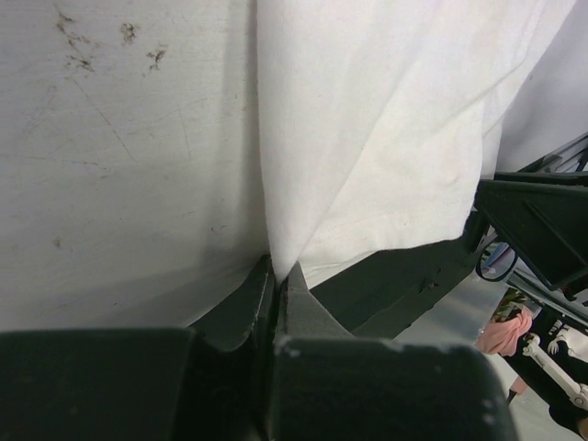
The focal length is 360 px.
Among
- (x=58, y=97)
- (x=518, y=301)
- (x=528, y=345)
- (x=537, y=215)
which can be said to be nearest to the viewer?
(x=58, y=97)

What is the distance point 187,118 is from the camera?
3.79 inches

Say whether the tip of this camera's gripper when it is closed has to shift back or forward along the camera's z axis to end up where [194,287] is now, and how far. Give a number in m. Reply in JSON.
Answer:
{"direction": "back", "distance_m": 0.021}

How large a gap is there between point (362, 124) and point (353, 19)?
0.132ft

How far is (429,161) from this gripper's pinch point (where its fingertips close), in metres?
0.108

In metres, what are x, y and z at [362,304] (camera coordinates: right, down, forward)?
(0.047, 0.054, 0.242)

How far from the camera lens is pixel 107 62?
0.253 feet

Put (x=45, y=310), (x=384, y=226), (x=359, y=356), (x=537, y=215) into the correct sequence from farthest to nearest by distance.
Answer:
(x=537, y=215) > (x=384, y=226) > (x=45, y=310) > (x=359, y=356)

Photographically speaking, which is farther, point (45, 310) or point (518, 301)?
point (518, 301)

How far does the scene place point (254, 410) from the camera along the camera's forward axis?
67mm

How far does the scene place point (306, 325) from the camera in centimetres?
8.0

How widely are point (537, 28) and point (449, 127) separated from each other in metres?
0.093

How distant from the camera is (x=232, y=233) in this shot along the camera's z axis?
0.422 ft

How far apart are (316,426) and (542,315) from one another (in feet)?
4.881

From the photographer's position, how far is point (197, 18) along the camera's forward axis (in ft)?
0.280

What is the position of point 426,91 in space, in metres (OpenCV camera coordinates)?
(0.064, -0.063, 0.171)

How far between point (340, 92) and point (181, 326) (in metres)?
0.104

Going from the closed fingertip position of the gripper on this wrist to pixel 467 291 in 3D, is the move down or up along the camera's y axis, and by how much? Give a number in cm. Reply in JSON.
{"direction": "down", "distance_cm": 7.1}

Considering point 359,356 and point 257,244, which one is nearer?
point 359,356

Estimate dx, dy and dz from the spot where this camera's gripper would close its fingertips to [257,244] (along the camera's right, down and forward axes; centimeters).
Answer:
(-0.8, -0.9, -0.8)

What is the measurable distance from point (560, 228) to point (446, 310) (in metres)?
0.251

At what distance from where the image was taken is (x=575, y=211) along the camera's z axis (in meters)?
0.206

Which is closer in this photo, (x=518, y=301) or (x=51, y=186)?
(x=51, y=186)

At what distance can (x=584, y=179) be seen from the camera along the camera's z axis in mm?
252

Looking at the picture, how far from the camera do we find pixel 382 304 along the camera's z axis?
0.883 ft

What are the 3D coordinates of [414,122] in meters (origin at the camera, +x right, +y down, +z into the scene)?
(0.060, -0.050, 0.177)
